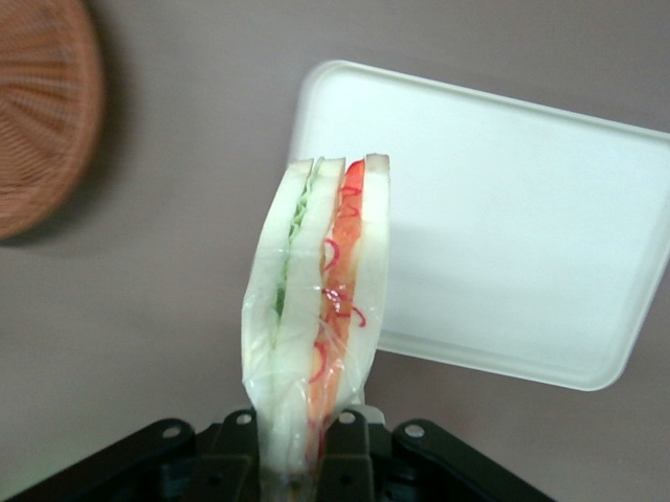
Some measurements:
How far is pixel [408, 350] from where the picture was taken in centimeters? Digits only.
43

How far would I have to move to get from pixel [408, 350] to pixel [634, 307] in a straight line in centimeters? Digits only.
23

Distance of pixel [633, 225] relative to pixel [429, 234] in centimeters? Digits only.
20

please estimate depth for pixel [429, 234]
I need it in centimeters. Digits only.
40

